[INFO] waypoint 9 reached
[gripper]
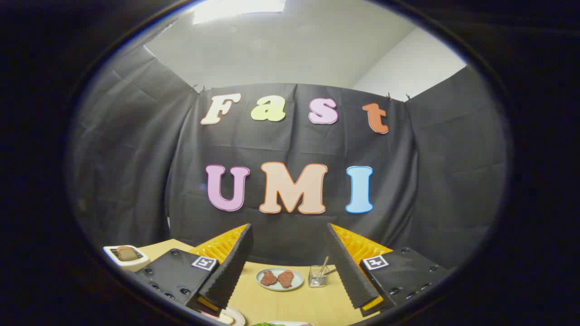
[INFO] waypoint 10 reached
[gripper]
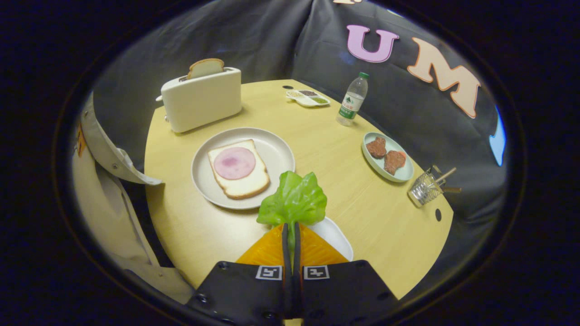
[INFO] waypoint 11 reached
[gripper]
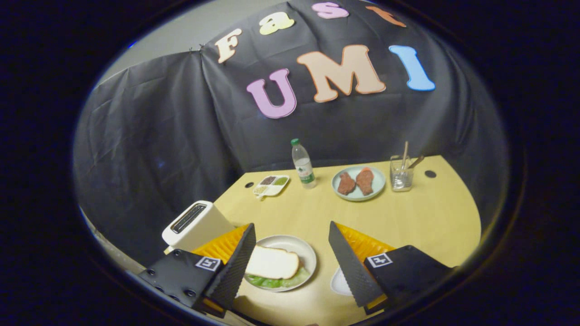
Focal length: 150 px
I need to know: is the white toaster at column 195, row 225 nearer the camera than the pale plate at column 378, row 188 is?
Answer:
yes
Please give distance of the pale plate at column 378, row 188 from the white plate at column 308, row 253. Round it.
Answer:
~35 centimeters
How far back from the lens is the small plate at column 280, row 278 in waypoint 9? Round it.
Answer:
~46 centimeters
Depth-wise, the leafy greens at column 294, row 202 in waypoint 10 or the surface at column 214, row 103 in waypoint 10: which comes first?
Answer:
the leafy greens at column 294, row 202 in waypoint 10
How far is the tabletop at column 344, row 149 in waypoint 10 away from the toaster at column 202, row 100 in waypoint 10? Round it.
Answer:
~41 centimeters
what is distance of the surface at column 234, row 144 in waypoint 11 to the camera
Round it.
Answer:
~98 centimeters
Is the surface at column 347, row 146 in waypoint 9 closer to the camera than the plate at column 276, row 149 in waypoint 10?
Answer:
no
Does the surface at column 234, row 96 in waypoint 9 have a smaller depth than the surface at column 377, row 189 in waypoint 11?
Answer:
no
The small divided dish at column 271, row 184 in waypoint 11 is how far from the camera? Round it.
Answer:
~70 centimeters
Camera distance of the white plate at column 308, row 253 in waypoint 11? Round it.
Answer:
~32 centimeters
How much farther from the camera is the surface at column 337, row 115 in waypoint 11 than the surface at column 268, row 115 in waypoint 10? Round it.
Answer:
20 centimeters
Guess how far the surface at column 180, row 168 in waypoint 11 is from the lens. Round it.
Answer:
~77 centimeters
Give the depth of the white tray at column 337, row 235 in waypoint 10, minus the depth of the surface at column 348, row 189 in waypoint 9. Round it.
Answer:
-55 centimeters
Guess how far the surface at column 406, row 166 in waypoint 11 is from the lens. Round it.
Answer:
~42 centimeters
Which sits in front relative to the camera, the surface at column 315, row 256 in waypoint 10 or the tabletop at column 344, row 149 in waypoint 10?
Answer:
the surface at column 315, row 256 in waypoint 10
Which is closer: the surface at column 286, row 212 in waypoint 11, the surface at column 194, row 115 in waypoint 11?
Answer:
the surface at column 286, row 212 in waypoint 11
